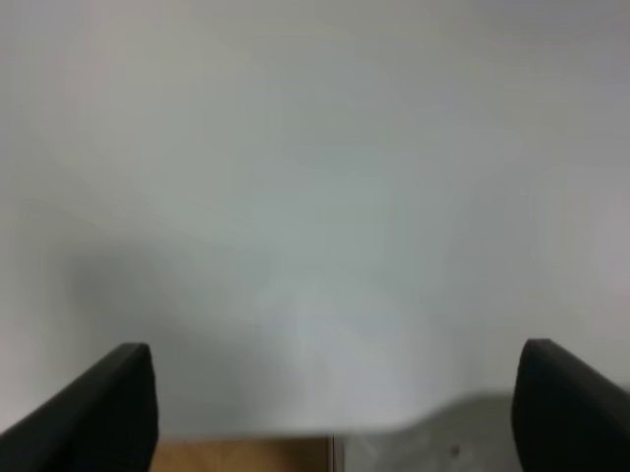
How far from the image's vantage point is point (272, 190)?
25.7cm

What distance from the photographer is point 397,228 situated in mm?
267

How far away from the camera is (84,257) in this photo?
0.862 ft

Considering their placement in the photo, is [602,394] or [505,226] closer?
[602,394]

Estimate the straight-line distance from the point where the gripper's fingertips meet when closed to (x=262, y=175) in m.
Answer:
0.146

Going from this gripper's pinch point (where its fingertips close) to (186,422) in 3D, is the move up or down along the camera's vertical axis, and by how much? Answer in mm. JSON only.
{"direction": "down", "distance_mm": 61}

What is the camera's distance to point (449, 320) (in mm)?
292

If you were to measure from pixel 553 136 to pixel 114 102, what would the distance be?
18.5 cm

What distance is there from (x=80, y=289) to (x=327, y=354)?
4.69 inches

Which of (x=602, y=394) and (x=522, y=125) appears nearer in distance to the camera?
(x=602, y=394)

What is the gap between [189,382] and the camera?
29.5 centimetres

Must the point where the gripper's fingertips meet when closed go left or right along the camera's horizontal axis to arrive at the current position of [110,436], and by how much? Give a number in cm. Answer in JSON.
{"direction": "left", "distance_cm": 3.9}

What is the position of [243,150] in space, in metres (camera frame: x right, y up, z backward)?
(-0.032, 0.038, -0.252)

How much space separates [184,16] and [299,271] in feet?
0.386

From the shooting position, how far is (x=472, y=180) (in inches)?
10.29

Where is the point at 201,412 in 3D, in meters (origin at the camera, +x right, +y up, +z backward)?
(-0.059, -0.086, -0.300)

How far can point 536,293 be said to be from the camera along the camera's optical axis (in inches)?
11.36

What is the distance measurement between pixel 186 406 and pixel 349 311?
0.312 ft

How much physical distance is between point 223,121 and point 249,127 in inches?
0.42

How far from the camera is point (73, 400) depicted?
0.096 m

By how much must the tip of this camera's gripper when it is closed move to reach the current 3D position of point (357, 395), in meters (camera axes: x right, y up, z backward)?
(0.016, -0.049, -0.179)

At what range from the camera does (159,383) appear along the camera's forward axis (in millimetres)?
294

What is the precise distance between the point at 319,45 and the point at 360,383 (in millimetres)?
163

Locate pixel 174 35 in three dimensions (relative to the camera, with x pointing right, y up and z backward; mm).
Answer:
(-57, 80, -237)
